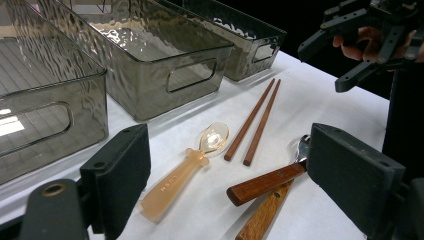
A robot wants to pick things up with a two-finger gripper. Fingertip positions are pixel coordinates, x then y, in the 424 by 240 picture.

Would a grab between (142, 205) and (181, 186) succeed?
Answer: No

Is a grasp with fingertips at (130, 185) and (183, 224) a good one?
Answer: Yes

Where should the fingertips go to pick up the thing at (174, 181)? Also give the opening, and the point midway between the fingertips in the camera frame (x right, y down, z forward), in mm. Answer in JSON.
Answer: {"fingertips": [[148, 182], [178, 210]], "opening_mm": 36, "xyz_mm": [-42, 64, 185]}

